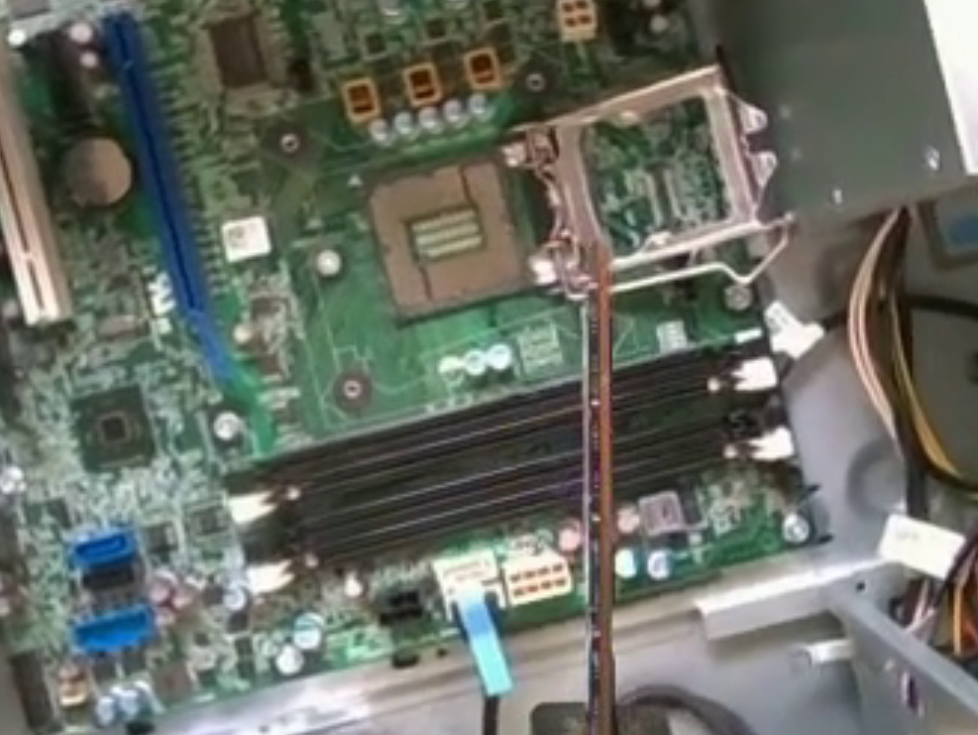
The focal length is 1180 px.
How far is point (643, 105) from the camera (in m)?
0.333
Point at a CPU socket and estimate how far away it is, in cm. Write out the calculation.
Pixel: (462, 233)
Edge pixels: (430, 171), (466, 303)
Size in the image = √((466 − 430)² + (303 − 171)²) = 137 px
Real size ≈ 4.0 cm
Distance from the camera = focal length × real size / size in the image = 1180 × 4.0 / 137 = 34.5 cm
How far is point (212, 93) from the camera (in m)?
0.345
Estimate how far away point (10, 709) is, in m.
0.345
